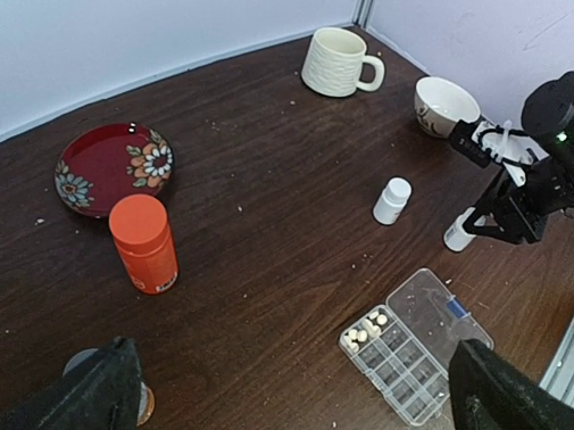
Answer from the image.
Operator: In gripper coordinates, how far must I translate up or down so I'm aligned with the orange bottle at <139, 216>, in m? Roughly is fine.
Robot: 0.08m down.
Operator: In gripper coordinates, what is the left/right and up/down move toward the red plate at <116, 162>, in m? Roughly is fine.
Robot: 0.23m left, 0.10m down.
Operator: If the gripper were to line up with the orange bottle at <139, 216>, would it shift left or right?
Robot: Left.
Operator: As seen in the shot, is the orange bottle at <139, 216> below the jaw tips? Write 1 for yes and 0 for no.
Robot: 0.
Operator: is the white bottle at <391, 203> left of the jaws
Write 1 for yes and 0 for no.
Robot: 0
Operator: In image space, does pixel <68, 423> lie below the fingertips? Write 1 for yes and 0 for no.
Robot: 1.
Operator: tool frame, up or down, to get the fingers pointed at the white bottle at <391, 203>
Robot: Down.
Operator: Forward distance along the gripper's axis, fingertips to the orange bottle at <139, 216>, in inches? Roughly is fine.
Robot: 8in.
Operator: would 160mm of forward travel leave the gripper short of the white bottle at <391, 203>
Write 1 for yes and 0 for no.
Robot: 1
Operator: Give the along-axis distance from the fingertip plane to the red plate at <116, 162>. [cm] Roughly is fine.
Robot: 36cm.
